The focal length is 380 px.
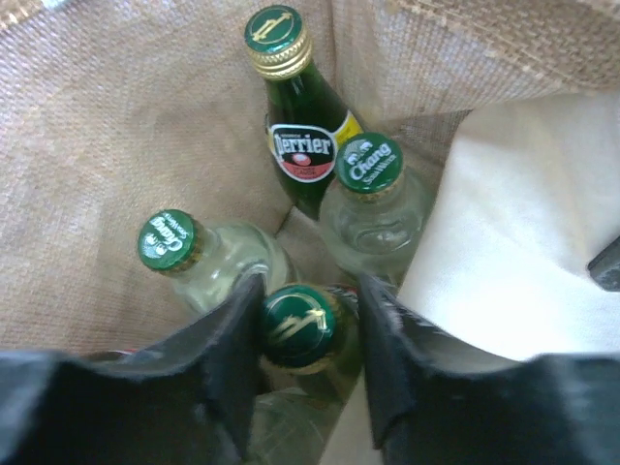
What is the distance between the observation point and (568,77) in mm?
96

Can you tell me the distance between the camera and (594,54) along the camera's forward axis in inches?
3.50

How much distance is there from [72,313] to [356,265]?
5.33 inches

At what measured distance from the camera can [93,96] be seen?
0.156 m

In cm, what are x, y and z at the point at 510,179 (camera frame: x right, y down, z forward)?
(8.8, -2.4, 17.1)

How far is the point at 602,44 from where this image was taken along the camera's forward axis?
0.086 metres

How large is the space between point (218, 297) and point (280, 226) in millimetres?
152

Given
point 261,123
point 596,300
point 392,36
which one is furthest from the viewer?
point 261,123

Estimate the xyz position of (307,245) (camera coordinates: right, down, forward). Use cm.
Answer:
(-0.7, 1.2, 31.9)

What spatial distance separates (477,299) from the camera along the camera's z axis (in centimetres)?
15.4

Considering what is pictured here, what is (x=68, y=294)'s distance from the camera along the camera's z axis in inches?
6.39

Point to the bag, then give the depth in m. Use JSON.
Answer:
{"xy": [116, 126], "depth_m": 0.172}

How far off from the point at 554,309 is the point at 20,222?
213 millimetres

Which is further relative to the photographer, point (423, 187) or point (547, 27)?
point (423, 187)

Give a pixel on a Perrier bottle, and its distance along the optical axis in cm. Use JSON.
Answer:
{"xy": [302, 145], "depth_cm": 20.5}

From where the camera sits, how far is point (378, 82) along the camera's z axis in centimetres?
16.4

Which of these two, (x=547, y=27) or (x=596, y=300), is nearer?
(x=547, y=27)

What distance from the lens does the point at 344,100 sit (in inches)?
8.82

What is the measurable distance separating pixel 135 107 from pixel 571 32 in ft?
0.544
